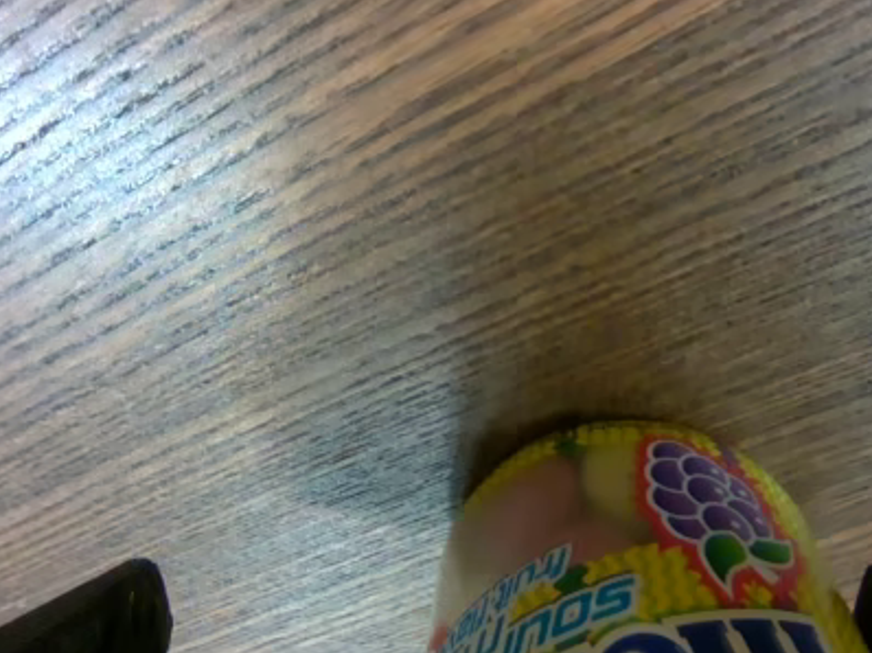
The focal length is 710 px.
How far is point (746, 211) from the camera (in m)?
0.092
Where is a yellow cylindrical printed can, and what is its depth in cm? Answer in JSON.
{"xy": [640, 612], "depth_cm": 7.5}
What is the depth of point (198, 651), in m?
0.136
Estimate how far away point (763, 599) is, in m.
0.077
